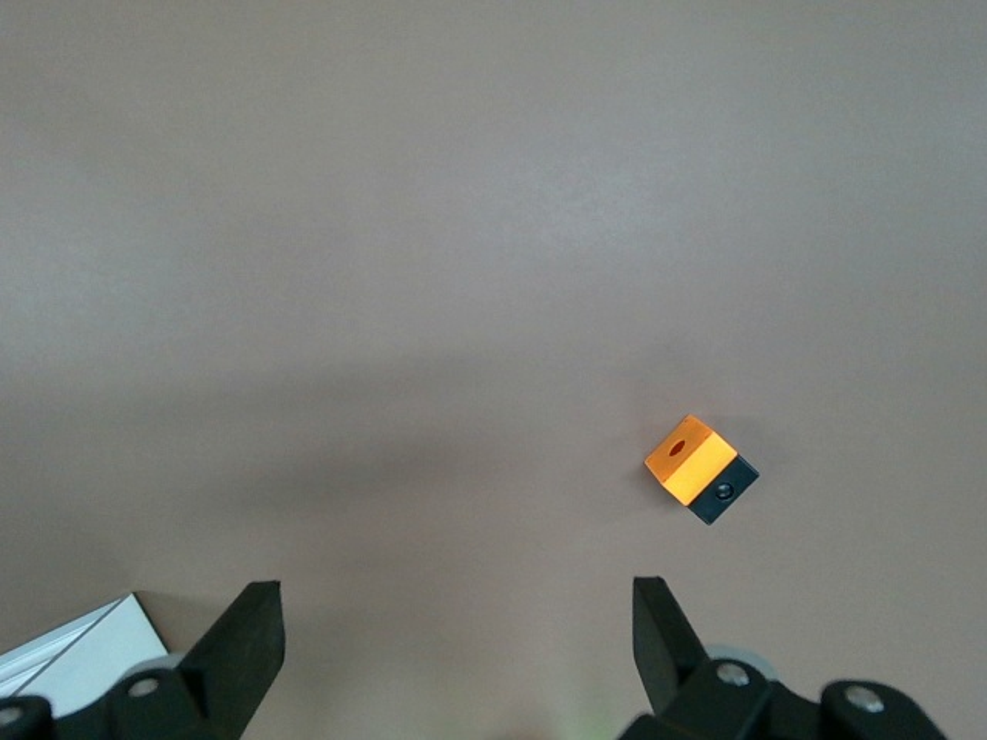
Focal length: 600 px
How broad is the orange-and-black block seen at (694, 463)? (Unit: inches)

~3.5 inches.

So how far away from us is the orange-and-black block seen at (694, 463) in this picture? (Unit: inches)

~22.2 inches.

